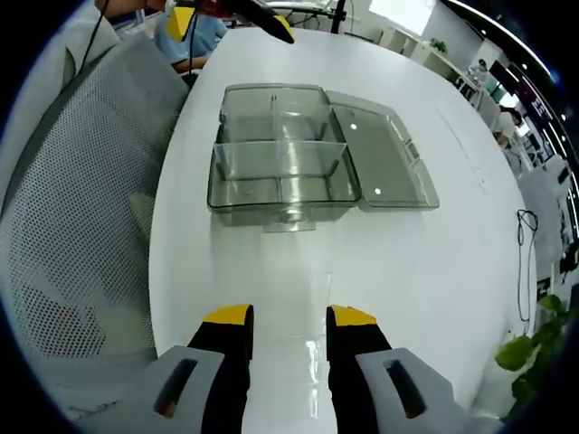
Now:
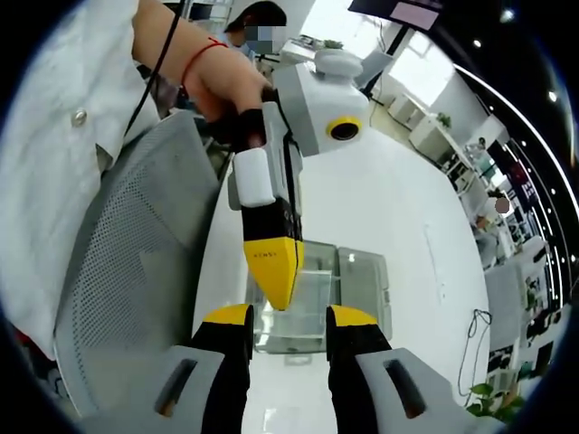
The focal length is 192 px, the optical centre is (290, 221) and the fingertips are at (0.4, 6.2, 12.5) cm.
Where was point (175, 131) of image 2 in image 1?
[139, 41]
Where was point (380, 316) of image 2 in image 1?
[411, 174]
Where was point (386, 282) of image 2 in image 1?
[407, 135]
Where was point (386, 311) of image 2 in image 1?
[419, 168]
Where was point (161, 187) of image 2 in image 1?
[126, 92]
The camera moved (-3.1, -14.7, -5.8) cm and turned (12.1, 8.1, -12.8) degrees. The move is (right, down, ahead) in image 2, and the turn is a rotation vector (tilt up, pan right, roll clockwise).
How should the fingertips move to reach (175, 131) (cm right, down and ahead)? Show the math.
Same point in image 1: (139, 41)
Lens distortion: too large to triangulate
Depth by eye ≈ 19.4 cm
Right of the camera ≈ -14.8 cm
Down from the camera ≈ -11.5 cm
From the fingertips = (right, down, depth) - fingertips = (-14.8, -11.5, 19.4) - (0.4, 6.2, 12.5) = (-15.2, -17.7, 6.9) cm
Between the fingers? no
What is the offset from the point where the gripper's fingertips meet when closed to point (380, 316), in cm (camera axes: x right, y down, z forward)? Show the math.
Same point in image 1: (411, 174)
Lens distortion: too large to triangulate
Depth by eye ≈ 27.9 cm
Right of the camera ≈ 15.8 cm
Down from the camera ≈ 16.6 cm
From the fingertips = (right, down, depth) - fingertips = (15.8, 16.6, 27.9) - (0.4, 6.2, 12.5) = (15.4, 10.4, 15.4) cm
Between the fingers? no
